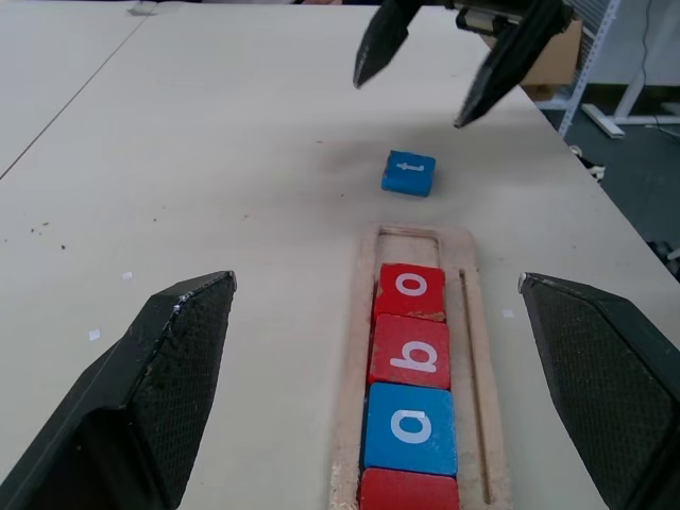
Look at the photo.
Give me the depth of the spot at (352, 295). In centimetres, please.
The camera is separated from the spot at (352, 295) by 19.5 centimetres.
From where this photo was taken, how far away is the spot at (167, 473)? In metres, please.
From the viewpoint of this photo, the spot at (167, 473) is 0.066 metres away.
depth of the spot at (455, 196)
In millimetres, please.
From the viewpoint of this photo, the spot at (455, 196) is 254 millimetres away.
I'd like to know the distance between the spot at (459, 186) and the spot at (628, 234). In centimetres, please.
Between the spot at (459, 186) and the spot at (628, 234), the distance is 9.9 centimetres.
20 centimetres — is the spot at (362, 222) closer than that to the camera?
no
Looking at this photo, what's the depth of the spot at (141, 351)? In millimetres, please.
The spot at (141, 351) is at a depth of 64 millimetres.
